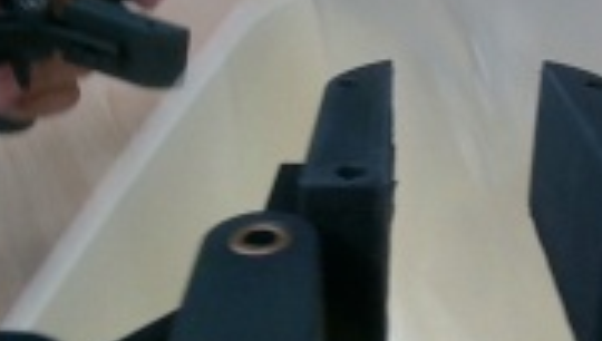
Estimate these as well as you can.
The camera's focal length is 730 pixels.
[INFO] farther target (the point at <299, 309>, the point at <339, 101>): the point at <339, 101>
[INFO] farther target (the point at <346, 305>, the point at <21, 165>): the point at <21, 165>
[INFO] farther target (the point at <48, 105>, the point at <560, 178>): the point at <48, 105>
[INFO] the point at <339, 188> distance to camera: 7.5 centimetres
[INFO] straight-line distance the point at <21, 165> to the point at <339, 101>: 43.6 centimetres
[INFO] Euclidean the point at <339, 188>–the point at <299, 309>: 1.6 centimetres
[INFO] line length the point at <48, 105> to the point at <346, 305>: 26.8 centimetres
